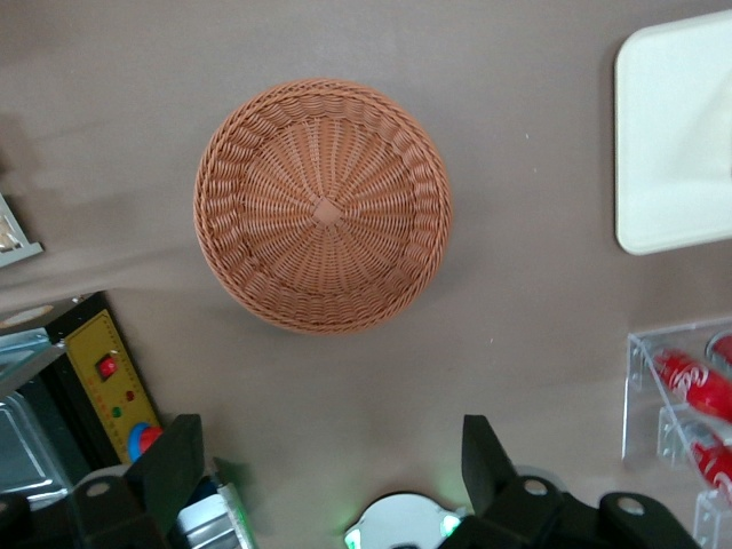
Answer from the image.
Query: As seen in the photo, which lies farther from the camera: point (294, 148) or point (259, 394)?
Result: Point (259, 394).
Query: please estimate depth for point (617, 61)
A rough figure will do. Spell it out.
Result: Five hundred nine millimetres.
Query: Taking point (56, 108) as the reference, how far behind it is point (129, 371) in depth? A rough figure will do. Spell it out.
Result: Eighty-six millimetres.
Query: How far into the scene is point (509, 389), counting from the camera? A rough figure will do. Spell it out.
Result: Six hundred fifty-four millimetres.
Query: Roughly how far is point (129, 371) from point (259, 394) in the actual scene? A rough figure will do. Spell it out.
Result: One hundred seventy-six millimetres.
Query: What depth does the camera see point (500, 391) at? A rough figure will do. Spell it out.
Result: Six hundred fifty-five millimetres.
